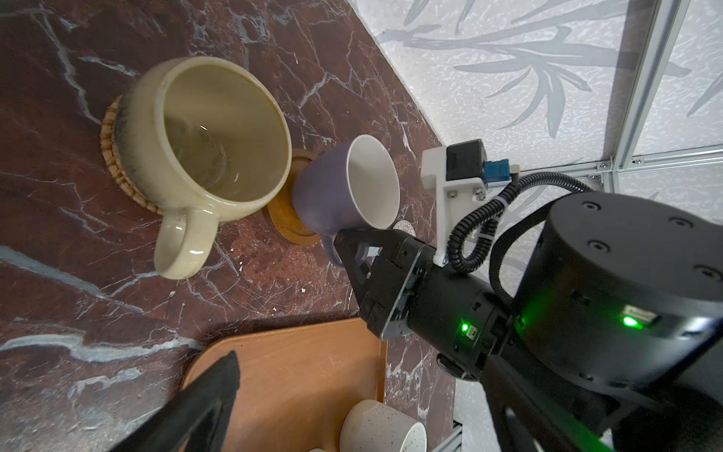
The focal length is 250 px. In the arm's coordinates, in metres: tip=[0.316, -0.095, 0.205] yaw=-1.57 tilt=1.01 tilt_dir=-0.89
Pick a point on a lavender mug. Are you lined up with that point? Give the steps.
Lavender mug: at (332, 191)
Where the gripper would land, going straight down: (176, 305)
Offset right in the image ~ 0.084 m
Offset up in the image ~ 0.093 m
Image right, in the arm's axes = (cos(yaw), sin(yaw)) = (cos(-1.57), sin(-1.57)) = (0.001, -1.000)
Image up, in the arm's axes = (-sin(yaw), cos(yaw)) = (1.000, 0.001)
Move = offset right * image right + offset up * image up = 0.084 * (0.001, -1.000) + 0.093 * (1.000, 0.001) = (0.093, -0.084) m
Goal = tip + move = (0.316, -0.095) + (0.093, -0.084) = (0.409, -0.179) m
Distance to move = sqrt(0.093**2 + (-0.084)**2) = 0.125 m
Lined up (within 0.02 m)? 0.125 >= 0.02, so no
